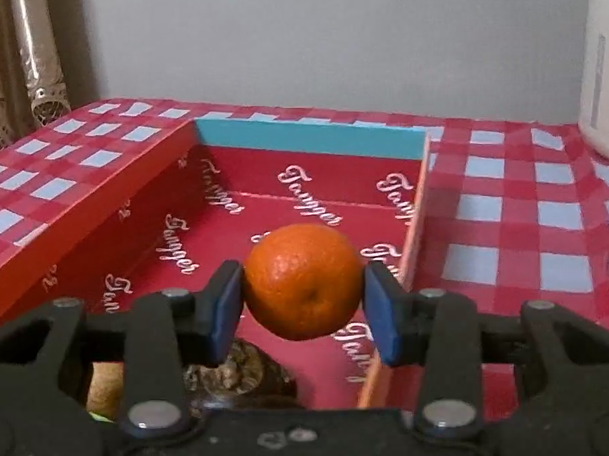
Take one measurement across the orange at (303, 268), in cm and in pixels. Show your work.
Physical size ≈ 3.1 cm
Opposite edges: (303, 224), (303, 339)
Size in the image = 339 − 224 = 115 px
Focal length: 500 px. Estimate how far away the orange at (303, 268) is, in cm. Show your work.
Depth = focal length × physical size / size in the image = 500 × 3.1 / 115 = 13.5 cm
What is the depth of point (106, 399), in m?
0.166
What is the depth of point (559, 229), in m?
0.288
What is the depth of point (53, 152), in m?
0.474
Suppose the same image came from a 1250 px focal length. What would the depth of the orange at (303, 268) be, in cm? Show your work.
Depth = focal length × physical size / size in the image = 1250 × 3.1 / 115 = 33.7 cm
